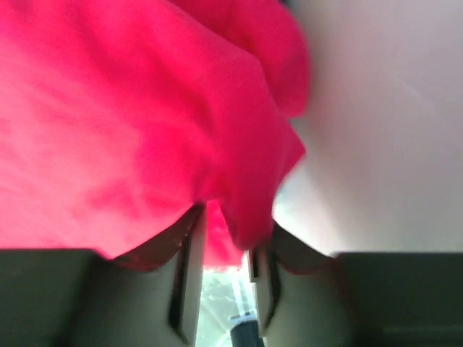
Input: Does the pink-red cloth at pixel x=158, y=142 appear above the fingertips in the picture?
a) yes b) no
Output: a
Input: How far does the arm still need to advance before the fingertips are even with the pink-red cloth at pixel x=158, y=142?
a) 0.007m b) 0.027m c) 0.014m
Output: b
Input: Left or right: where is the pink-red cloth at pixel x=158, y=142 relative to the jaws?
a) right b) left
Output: b
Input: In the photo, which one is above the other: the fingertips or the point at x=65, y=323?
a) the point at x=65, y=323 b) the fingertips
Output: b
